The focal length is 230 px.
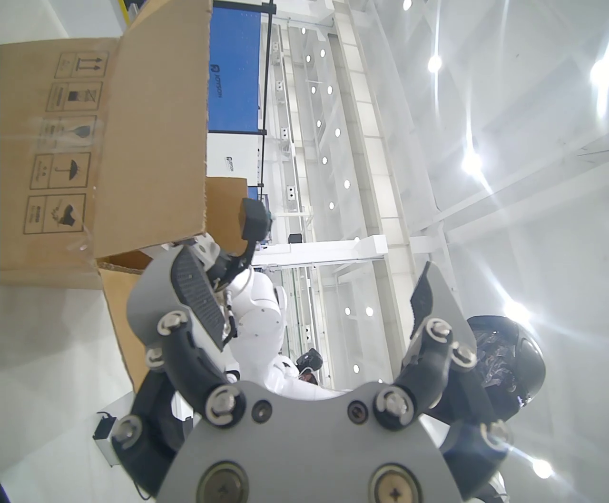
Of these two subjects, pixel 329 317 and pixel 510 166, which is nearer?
pixel 510 166

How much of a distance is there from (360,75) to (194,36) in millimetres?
6791

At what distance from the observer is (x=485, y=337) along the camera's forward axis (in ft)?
1.598

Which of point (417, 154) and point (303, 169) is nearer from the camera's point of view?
point (417, 154)

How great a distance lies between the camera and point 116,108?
18.5cm

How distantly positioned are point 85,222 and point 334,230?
6.419 metres

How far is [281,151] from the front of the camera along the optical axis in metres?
6.742

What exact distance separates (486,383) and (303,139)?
24.928 feet

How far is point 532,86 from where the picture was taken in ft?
9.413

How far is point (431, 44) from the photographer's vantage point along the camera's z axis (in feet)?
12.987

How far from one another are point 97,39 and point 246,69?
2.554 metres

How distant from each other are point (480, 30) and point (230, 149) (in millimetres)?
4459

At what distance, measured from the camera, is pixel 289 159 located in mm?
6833

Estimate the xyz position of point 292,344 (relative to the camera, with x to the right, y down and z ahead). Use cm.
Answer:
(-54.1, 275.5, 666.3)

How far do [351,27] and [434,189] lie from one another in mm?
4819

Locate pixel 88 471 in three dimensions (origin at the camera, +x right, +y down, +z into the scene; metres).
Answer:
(-1.085, 1.070, 0.962)

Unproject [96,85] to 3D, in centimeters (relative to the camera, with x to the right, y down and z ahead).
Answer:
(-20.0, -15.4, 19.3)

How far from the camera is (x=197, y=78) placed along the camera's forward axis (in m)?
0.150

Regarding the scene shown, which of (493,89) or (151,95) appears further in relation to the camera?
(493,89)

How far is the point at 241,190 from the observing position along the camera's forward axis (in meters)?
0.521

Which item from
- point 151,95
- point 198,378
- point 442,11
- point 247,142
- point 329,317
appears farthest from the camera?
point 329,317

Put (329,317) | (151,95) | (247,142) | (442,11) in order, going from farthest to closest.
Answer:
(329,317) → (442,11) → (247,142) → (151,95)

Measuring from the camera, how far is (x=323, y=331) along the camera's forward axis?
6.536m
